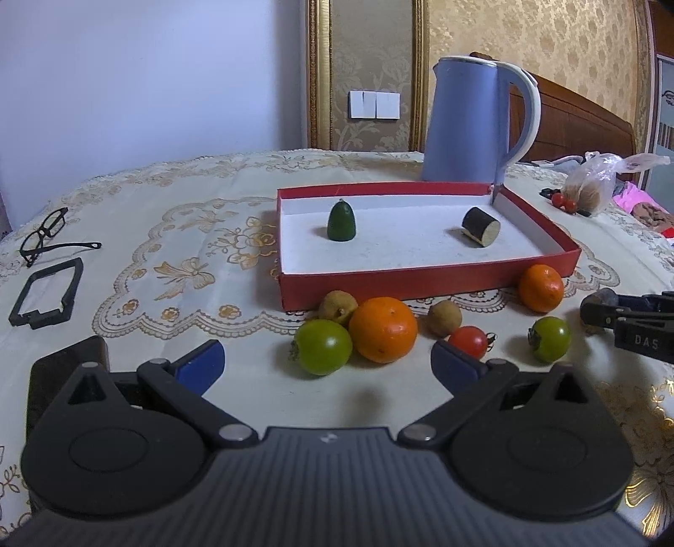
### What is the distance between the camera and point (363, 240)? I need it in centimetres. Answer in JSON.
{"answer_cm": 32.8}

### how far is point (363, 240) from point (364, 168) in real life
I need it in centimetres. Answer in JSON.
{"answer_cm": 29.1}

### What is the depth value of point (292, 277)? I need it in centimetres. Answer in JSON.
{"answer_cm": 22.2}

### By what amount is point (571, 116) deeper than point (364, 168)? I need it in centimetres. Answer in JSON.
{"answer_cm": 49.3}

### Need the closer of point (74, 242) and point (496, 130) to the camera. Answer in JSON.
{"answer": "point (74, 242)"}

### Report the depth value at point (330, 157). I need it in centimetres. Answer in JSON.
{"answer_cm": 65.1}

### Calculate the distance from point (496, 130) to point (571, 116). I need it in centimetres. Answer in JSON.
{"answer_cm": 125.6}

